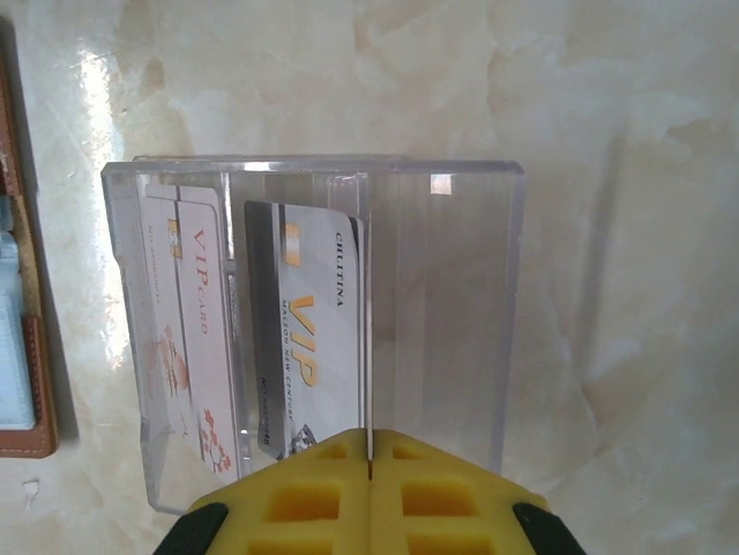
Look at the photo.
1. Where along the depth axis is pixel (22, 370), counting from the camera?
Roughly 16.4 centimetres.
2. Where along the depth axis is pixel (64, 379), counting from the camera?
Roughly 17.7 centimetres.
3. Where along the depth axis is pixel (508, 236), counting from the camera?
Roughly 16.0 centimetres.
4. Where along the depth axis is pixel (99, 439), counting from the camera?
Roughly 18.4 centimetres.
